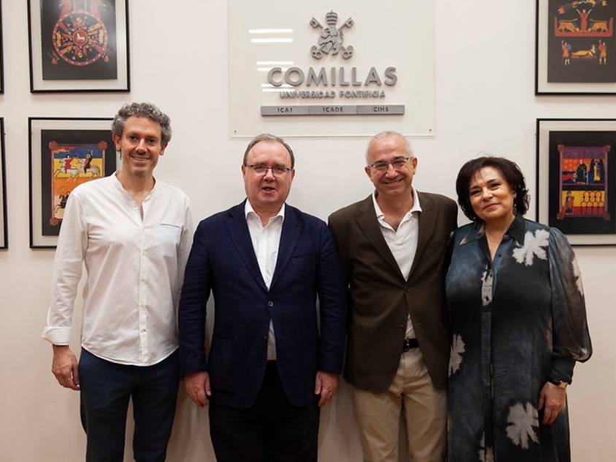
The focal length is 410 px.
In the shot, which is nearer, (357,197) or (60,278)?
(60,278)

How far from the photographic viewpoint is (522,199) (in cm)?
169

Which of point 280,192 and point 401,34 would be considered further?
point 401,34

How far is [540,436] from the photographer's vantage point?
5.02ft

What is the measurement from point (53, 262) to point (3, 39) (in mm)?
1143

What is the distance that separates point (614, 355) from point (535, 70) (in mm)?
1551

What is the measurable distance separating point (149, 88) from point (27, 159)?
0.71 metres

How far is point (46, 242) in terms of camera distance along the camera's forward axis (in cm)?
211

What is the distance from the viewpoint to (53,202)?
2.10 m

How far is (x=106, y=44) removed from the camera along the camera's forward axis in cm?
207

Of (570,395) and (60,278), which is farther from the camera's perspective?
(570,395)

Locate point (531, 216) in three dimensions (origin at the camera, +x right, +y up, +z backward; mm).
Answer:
(1172, 75, -2106)

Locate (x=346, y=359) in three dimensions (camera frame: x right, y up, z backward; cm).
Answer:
(17, -58, -183)

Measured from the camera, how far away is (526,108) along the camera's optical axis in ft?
6.82

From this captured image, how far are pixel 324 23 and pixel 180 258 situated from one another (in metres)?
1.36

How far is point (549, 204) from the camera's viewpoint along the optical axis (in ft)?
6.83

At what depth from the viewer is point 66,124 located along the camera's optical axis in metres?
2.08

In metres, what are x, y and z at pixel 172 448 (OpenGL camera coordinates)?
(-0.69, -1.11, -2.11)

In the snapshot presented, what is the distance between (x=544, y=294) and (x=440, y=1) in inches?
60.1

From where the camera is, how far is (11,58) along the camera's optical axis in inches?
83.0

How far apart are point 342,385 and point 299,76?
62.3 inches
